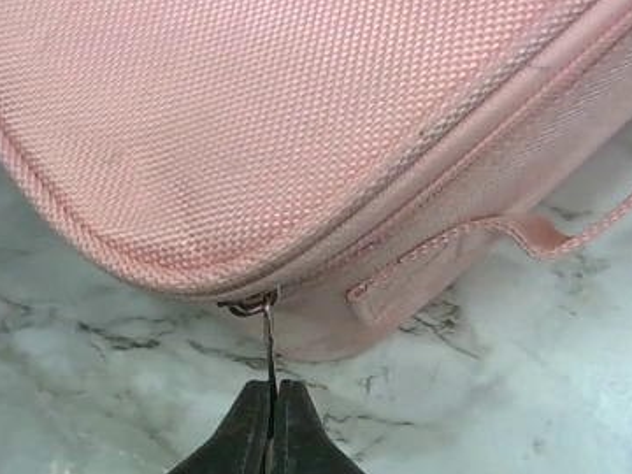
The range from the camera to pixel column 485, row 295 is 0.208m.
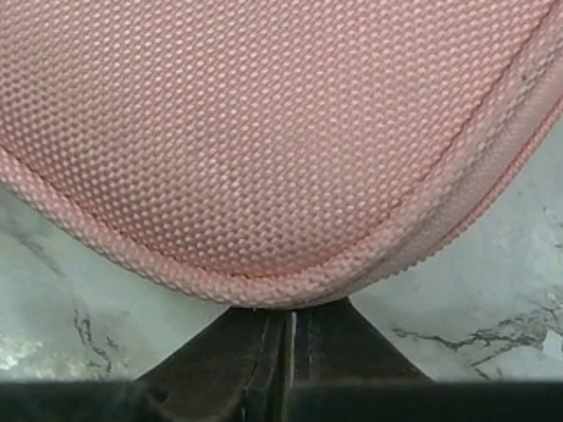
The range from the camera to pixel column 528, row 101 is 0.095m.
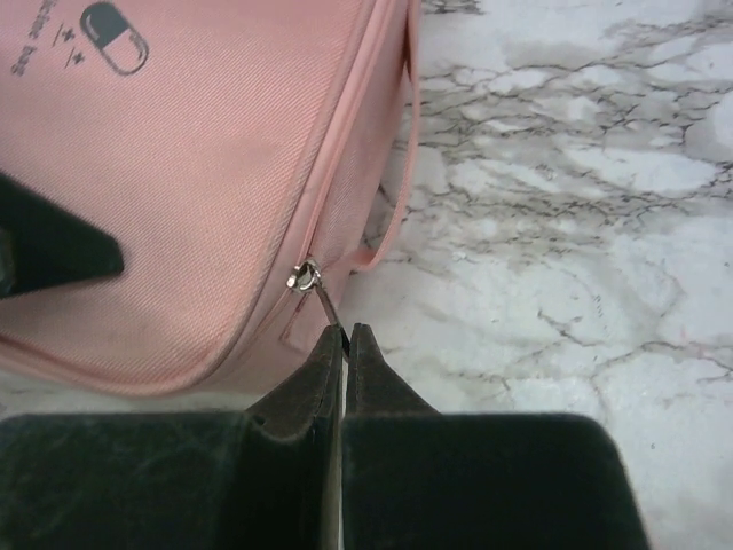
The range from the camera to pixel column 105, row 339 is 0.145m.
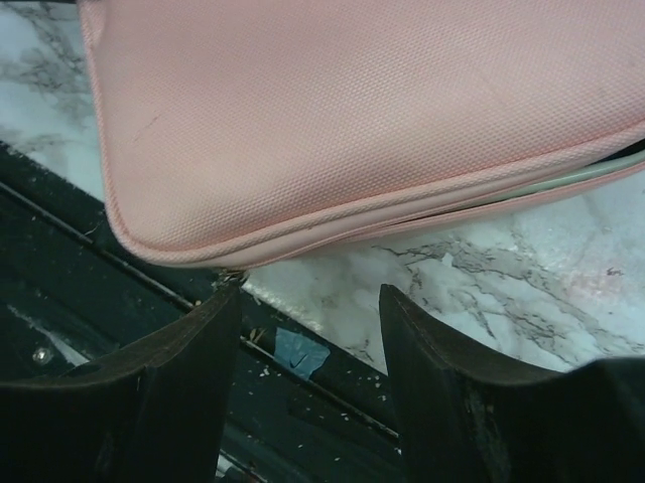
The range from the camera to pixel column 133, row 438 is 0.066m.
